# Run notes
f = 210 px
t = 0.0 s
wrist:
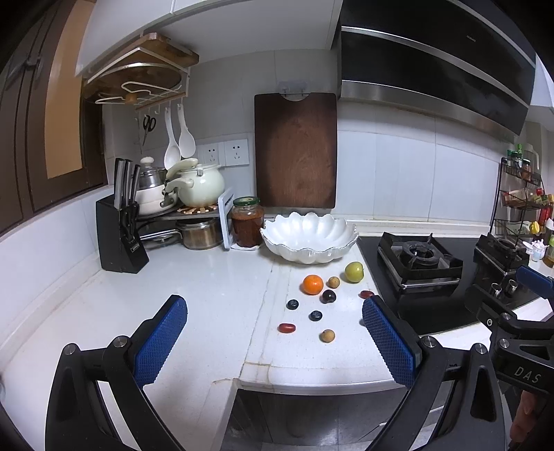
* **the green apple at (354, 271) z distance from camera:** 457 mm
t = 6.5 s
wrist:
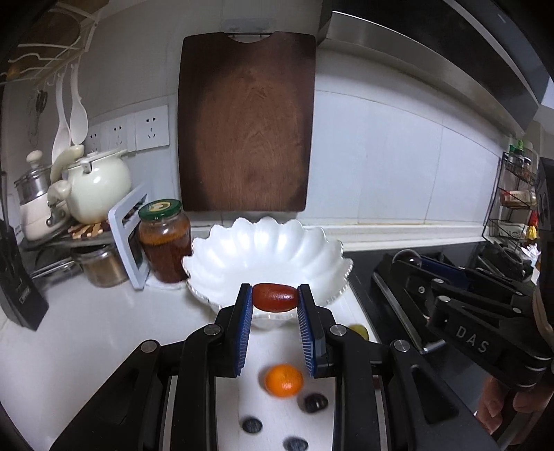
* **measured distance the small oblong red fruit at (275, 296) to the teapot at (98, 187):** 375 mm
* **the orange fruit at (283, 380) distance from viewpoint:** 199 mm
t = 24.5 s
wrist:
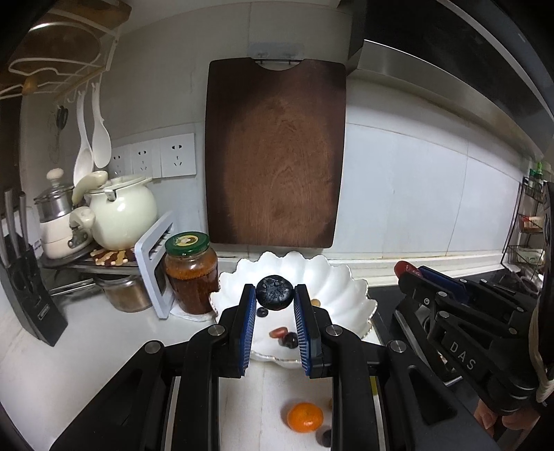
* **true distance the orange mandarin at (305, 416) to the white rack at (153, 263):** 327 mm
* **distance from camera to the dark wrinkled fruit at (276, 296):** 116 mm
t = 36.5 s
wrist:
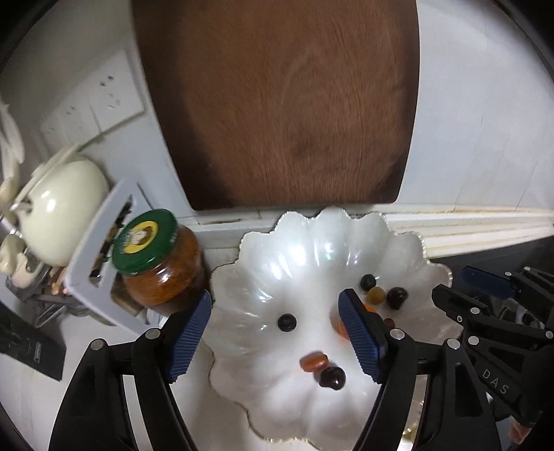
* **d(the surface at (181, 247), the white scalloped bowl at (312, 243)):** 172 mm
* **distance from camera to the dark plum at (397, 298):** 222 mm
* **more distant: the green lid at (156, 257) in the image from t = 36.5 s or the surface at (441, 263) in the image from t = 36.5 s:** the surface at (441, 263) in the image from t = 36.5 s
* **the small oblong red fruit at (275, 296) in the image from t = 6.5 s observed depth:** 118 mm
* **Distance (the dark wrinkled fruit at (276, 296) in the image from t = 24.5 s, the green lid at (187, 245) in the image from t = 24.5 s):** 269 mm
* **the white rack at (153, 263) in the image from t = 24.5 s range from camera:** 321 mm
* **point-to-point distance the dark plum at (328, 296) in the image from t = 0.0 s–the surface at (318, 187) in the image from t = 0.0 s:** 395 mm
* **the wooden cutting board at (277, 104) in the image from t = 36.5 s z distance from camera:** 169 mm
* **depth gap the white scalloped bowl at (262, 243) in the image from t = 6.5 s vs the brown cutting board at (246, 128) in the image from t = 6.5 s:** 103 mm
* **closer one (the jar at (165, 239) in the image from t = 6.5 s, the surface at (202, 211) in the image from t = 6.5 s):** the jar at (165, 239) in the image from t = 6.5 s
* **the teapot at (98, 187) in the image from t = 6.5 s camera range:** 279 mm
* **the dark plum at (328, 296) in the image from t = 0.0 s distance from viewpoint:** 411 mm
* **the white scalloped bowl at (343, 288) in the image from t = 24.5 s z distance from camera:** 416 mm
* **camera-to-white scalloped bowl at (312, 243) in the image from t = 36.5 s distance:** 292 mm
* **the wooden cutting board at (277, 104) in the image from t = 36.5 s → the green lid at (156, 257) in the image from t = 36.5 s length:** 176 mm
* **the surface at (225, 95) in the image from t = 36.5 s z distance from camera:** 163 mm
